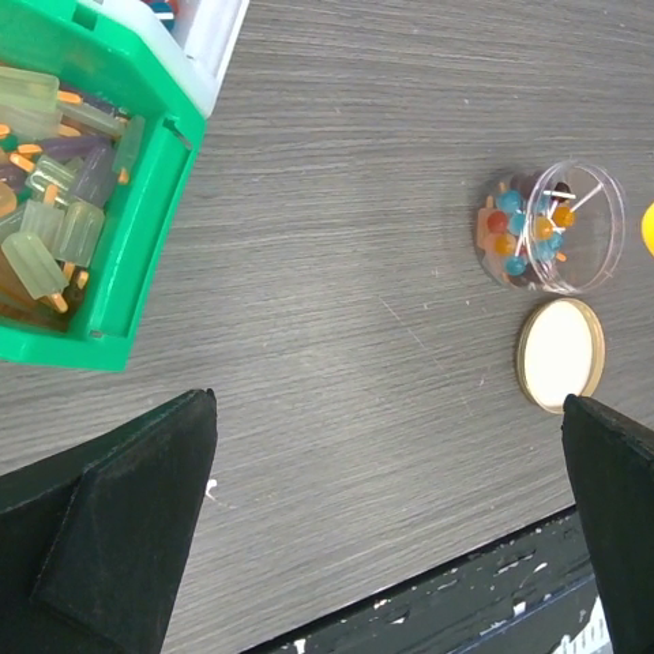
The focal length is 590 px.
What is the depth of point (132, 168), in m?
0.245
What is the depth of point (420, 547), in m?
0.387
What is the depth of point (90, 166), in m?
0.251
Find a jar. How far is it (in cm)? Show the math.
Location: (552, 221)
Endpoints: (550, 166), (550, 292)
Size in the image = 292 − 166 = 126 px
Physical size ≈ 7.9 cm
Depth = focal length × physical size ÷ size in the image = 590 × 7.9 ÷ 126 = 37.0 cm
